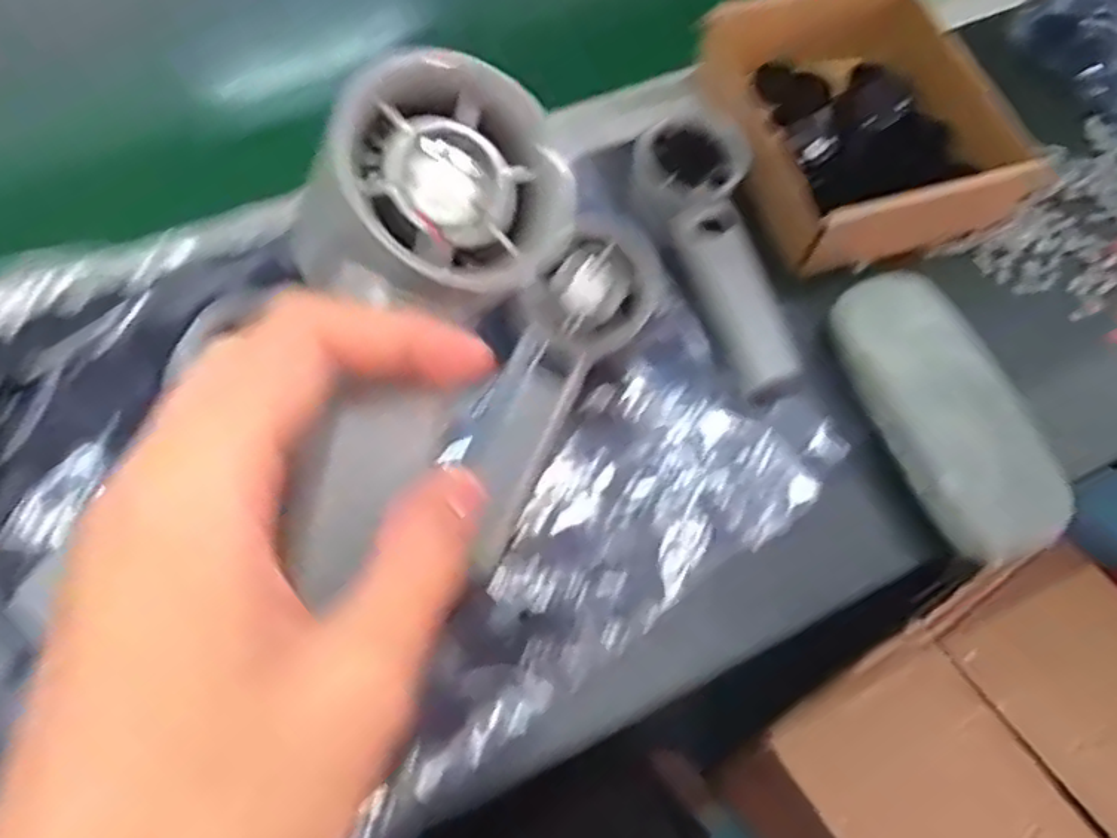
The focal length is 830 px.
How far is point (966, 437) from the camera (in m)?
0.406
